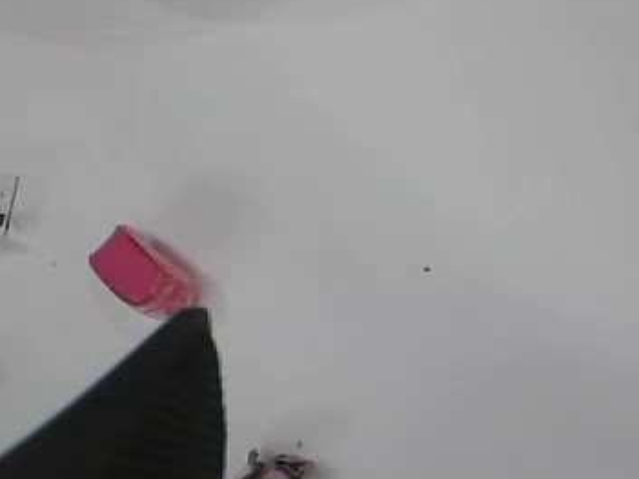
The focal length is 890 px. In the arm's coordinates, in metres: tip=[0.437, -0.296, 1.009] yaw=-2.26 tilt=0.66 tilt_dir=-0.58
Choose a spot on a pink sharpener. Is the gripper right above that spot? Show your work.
Pink sharpener: pixel (144, 274)
Spot straight below the gripper: (469, 345)
Offset right in the picture ≈ -0.118 m
Offset up in the picture ≈ 0.026 m
Picture right, in the arm's axes = (cos(yaw), sin(yaw)) = (cos(-2.26), sin(-2.26)) = (-0.636, -0.772)
Picture up, in the arm's axes = (-sin(yaw), cos(yaw)) = (0.772, -0.636)
Move = offset right × picture right + offset up × picture up = -0.118 × (-0.636, -0.772) + 0.026 × (0.772, -0.636) = (0.095, 0.075) m
Goal = tip + move = (0.437, -0.296) + (0.095, 0.075) = (0.532, -0.221) m
Distance to move = √(0.095² + 0.075²) = 0.121 m
Lined up (within 0.02 m)? 0.121 ≥ 0.02, so no
